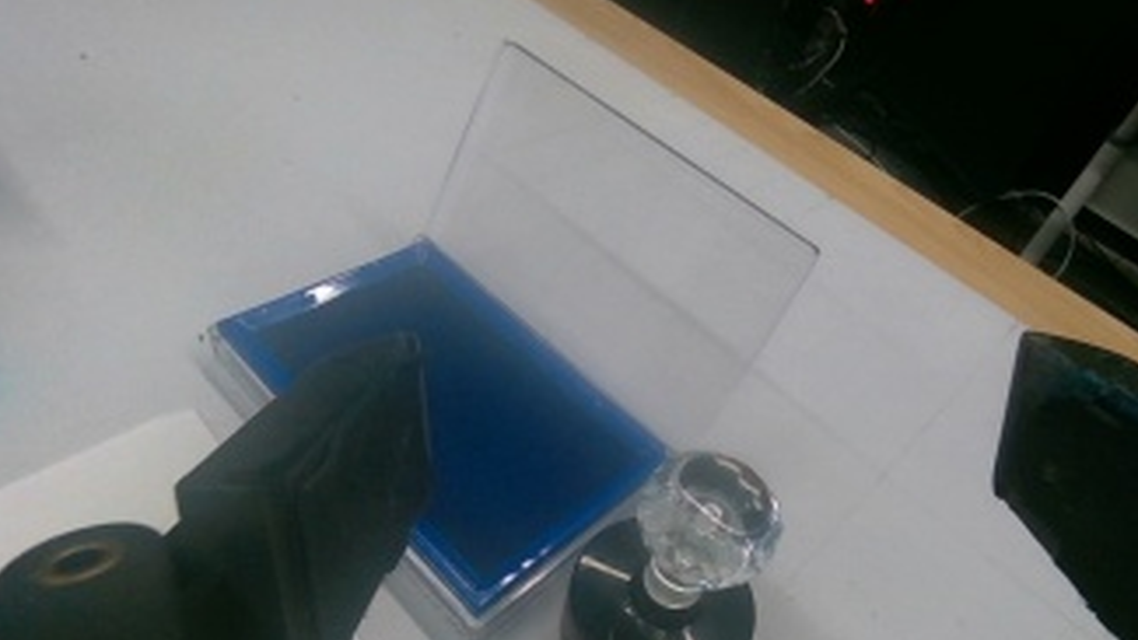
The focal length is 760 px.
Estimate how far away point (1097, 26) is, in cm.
144.6
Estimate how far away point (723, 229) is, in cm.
24.0
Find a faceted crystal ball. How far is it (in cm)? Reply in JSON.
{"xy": [709, 505], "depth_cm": 17.3}
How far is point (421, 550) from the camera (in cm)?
21.1
